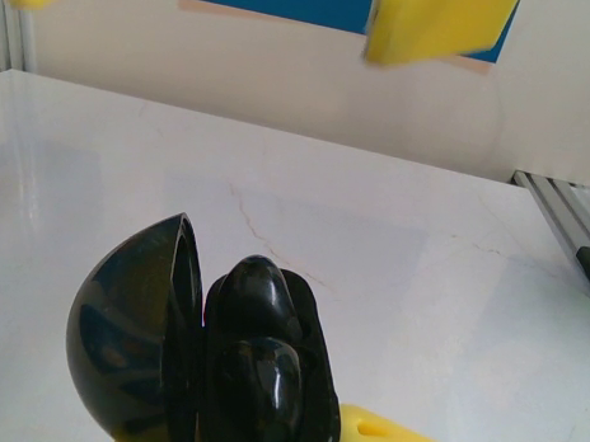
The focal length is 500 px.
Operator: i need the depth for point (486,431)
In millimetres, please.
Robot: 282
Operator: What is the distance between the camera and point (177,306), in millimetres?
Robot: 74
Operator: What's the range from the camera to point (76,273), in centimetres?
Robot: 33.1
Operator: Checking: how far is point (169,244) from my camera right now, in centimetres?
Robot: 7.9
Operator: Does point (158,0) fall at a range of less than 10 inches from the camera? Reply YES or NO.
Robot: NO
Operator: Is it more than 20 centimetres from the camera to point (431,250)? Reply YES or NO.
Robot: YES
